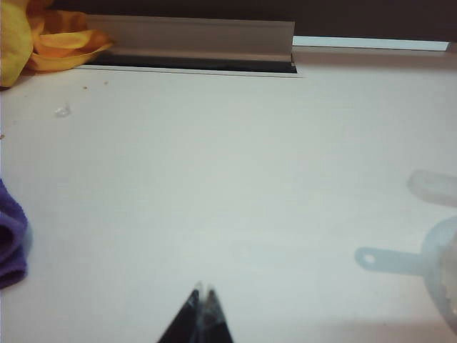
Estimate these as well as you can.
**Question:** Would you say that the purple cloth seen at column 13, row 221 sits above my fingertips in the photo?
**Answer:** yes

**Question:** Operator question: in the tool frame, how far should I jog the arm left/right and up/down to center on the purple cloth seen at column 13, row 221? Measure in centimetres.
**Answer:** left by 14.7 cm, down by 6.1 cm

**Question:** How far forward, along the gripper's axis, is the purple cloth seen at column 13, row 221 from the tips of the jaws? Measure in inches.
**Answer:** about 4.6 in

